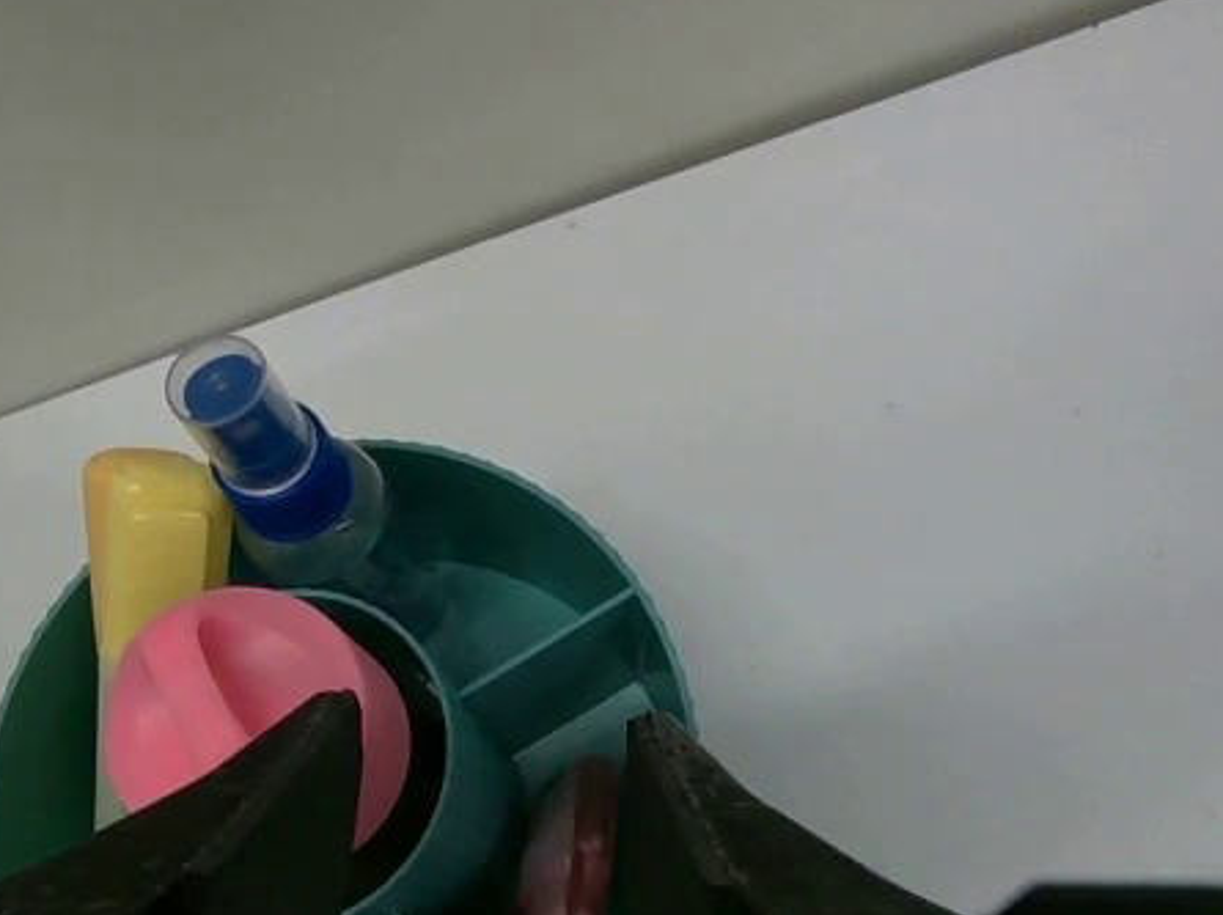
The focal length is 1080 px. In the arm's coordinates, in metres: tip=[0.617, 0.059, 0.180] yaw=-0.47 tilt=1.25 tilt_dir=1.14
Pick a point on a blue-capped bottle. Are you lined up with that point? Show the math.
Blue-capped bottle: pixel (306, 490)
Spot straight below the gripper: (559, 838)
Offset right in the image ≈ -0.038 m
Offset up in the image ≈ 0.051 m
Image right, in the arm's axes = (cos(yaw), sin(yaw)) = (cos(-0.47), sin(-0.47)) = (0.892, -0.453)
Image up, in the arm's axes = (-sin(yaw), cos(yaw)) = (0.453, 0.892)
Move = offset right * image right + offset up * image up = -0.038 * (0.892, -0.453) + 0.051 * (0.453, 0.892) = (-0.011, 0.063) m
New position = tip + move = (0.617, 0.059) + (-0.011, 0.063) = (0.606, 0.122) m
Distance to move = sqrt((-0.011)^2 + 0.063^2) = 0.064 m
Lined up (within 0.02 m)? 0.064 >= 0.02, so no
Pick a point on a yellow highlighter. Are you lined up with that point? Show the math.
Yellow highlighter: pixel (155, 504)
Spot straight below the gripper: (559, 838)
Offset right in the image ≈ -0.068 m
Offset up in the image ≈ 0.052 m
Image right, in the arm's axes = (cos(yaw), sin(yaw)) = (cos(-0.47), sin(-0.47)) = (0.892, -0.453)
Image up, in the arm's axes = (-sin(yaw), cos(yaw)) = (0.453, 0.892)
Move = offset right * image right + offset up * image up = -0.068 * (0.892, -0.453) + 0.052 * (0.453, 0.892) = (-0.037, 0.077) m
New position = tip + move = (0.617, 0.059) + (-0.037, 0.077) = (0.580, 0.136) m
Distance to move = sqrt((-0.037)^2 + 0.077^2) = 0.085 m
Lined up (within 0.02 m)? 0.085 >= 0.02, so no
